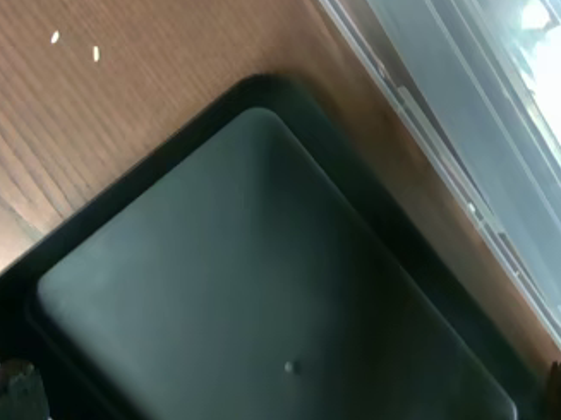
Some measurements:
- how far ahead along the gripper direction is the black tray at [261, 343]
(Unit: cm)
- Only counting the approach direction, the black tray at [261, 343] is forward of the fingertip plane by 16.4 cm.
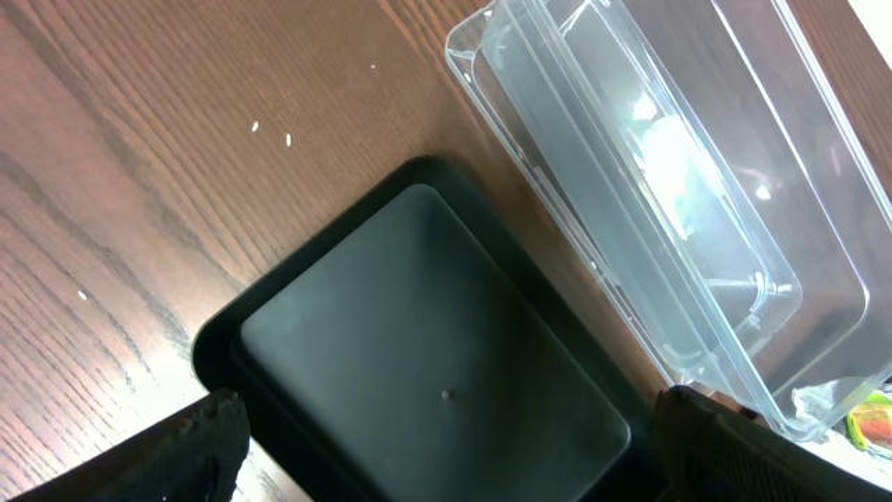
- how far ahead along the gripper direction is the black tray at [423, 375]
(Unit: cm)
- Only counting the approach direction, the black tray at [423, 375] is forward of the fingertip plane by 16.4 cm.
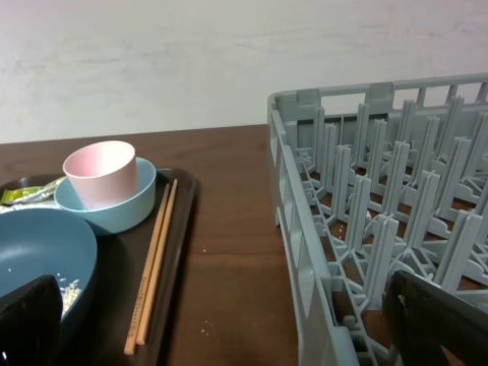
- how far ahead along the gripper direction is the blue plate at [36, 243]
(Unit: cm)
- Only counting the approach direction, the blue plate at [36, 243] is forward of the fingertip plane by 21.9 cm.
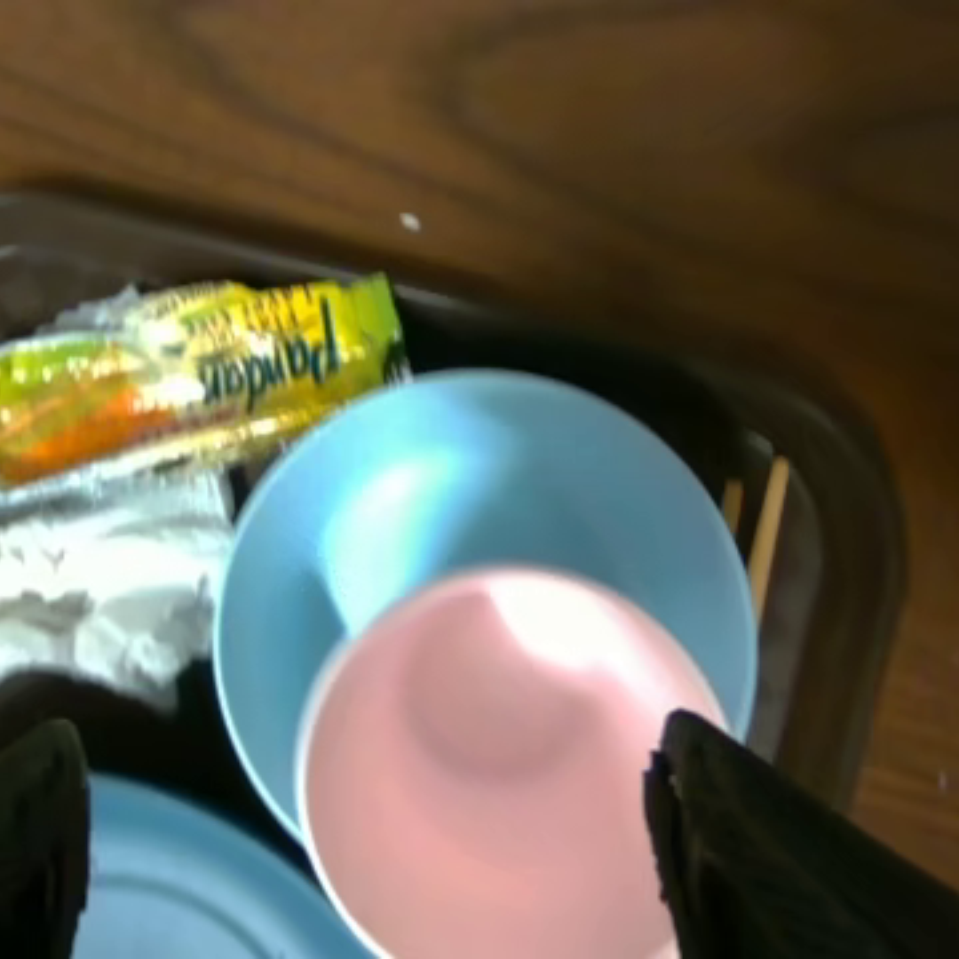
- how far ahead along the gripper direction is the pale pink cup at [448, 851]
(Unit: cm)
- Only counting the approach direction, the pale pink cup at [448, 851] is forward of the fingertip plane by 5.1 cm.
